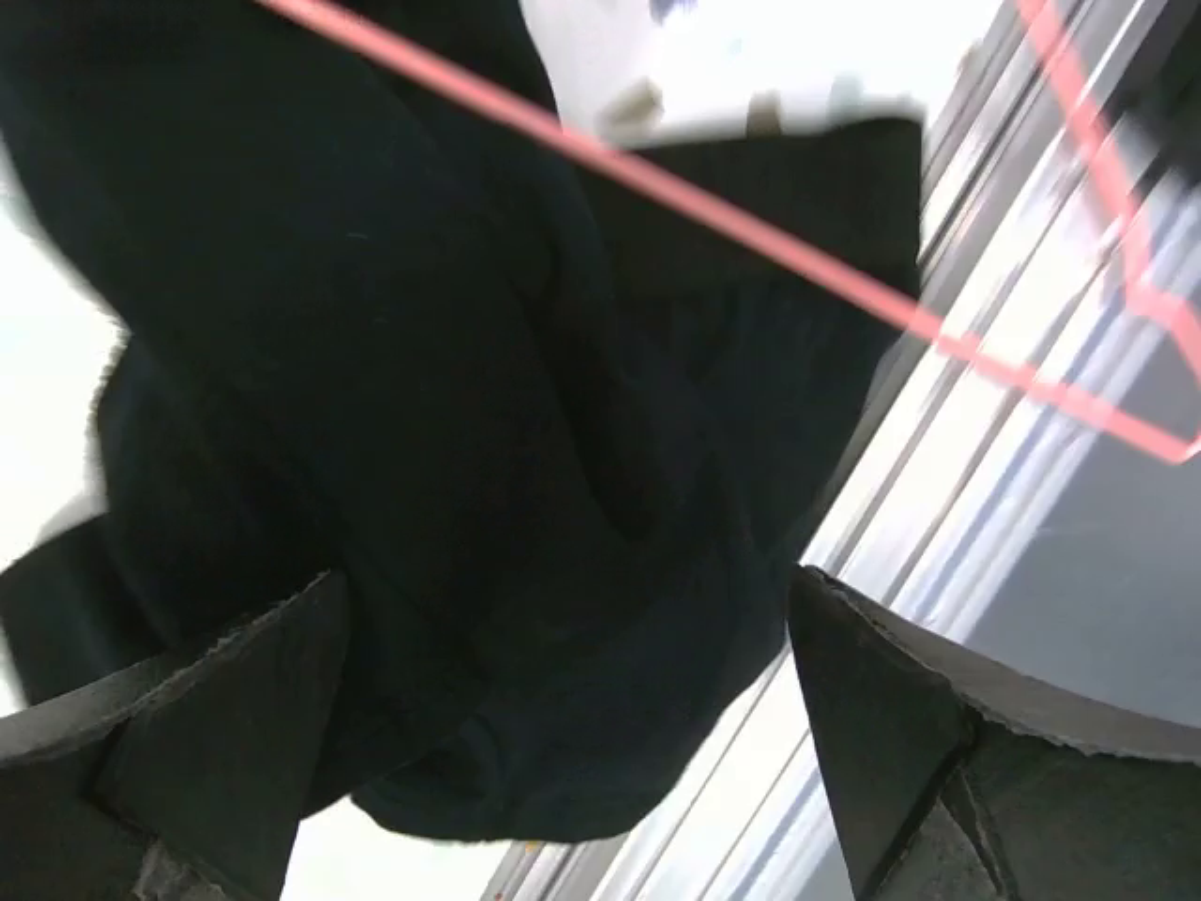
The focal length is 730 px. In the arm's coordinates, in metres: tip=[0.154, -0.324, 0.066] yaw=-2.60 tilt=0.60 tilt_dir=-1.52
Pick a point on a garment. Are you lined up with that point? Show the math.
Garment: pixel (410, 370)
Spot straight below the gripper: (547, 536)
Error right in the image: about -0.027 m
Error up in the image: about 0.040 m
Image right, in the arm's axes = (cos(yaw), sin(yaw)) = (cos(-2.60), sin(-2.60)) = (-0.857, -0.516)
Image up, in the arm's axes = (-sin(yaw), cos(yaw)) = (0.516, -0.857)
Move = error right * image right + error up * image up = -0.027 * (-0.857, -0.516) + 0.040 * (0.516, -0.857) = (0.044, -0.020) m
New position = tip + move = (0.154, -0.324) + (0.044, -0.020) = (0.198, -0.344) m
Distance to move = sqrt(0.044^2 + (-0.020)^2) = 0.048 m
Lined up (within 0.02 m)? 0.048 >= 0.02, so no
